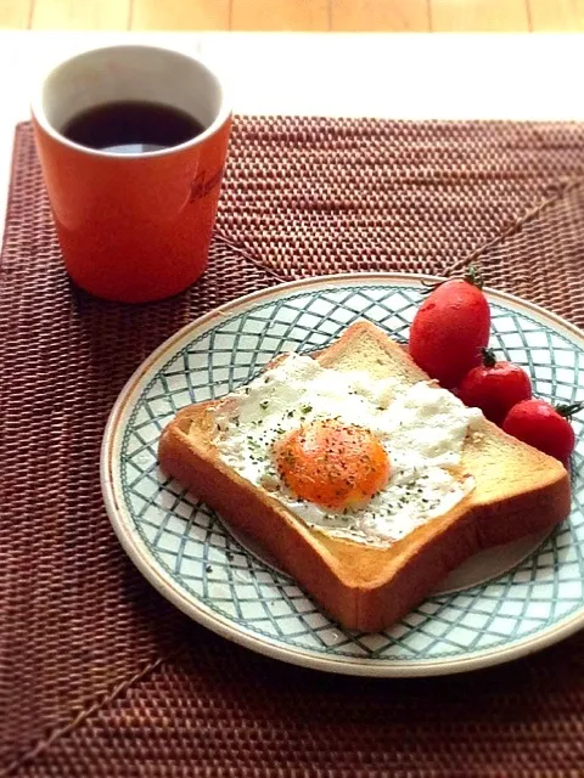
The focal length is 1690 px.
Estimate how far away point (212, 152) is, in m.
0.687
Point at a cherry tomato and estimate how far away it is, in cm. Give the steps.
Pixel: (451, 330)
Edge pixels: (437, 378), (471, 268)
Size in the image = sqrt((471 - 437)**2 + (378 - 268)**2) = 115 px
Real size ~ 4.6 cm
Depth = focal length * real size / size in the image = 1690 * 4.6 / 115 = 67.6 cm
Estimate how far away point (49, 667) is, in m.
0.598
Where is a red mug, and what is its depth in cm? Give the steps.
Pixel: (132, 191)
Edge pixels: (127, 45), (139, 300)
Size in the image = sqrt((139 - 127)**2 + (300 - 45)**2) = 255 px
Real size ~ 10.6 cm
Depth = focal length * real size / size in the image = 1690 * 10.6 / 255 = 70.3 cm
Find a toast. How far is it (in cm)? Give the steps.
Pixel: (408, 559)
Edge pixels: (163, 468), (565, 516)
Size in the image = sqrt((565 - 163)**2 + (516 - 468)**2) = 405 px
Real size ~ 14.8 cm
Depth = focal length * real size / size in the image = 1690 * 14.8 / 405 = 61.8 cm
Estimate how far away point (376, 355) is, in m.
0.679
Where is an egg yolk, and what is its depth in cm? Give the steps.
Pixel: (332, 463)
Edge pixels: (274, 454), (388, 473)
Size in the image = sqrt((388 - 274)**2 + (473 - 454)**2) = 116 px
Real size ~ 4.3 cm
Depth = focal length * real size / size in the image = 1690 * 4.3 / 116 = 62.6 cm
